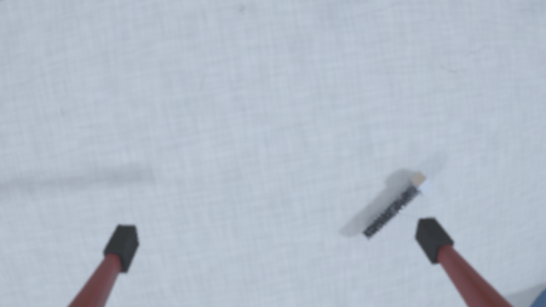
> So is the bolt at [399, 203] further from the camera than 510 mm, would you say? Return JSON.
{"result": false}
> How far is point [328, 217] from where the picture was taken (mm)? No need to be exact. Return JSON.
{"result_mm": 217}
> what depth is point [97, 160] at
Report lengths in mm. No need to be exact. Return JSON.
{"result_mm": 191}
